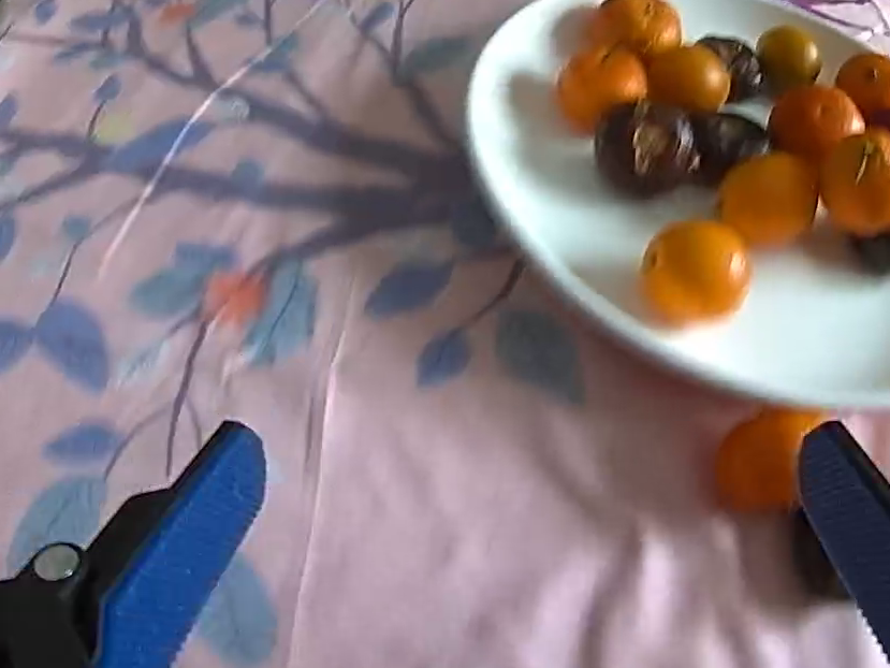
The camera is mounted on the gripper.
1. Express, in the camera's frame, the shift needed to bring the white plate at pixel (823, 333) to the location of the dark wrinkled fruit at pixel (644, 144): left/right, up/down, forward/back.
6.8 centimeters to the left / 7.2 centimeters up / 1.8 centimeters forward
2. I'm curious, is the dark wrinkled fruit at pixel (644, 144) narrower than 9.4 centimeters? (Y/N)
Y
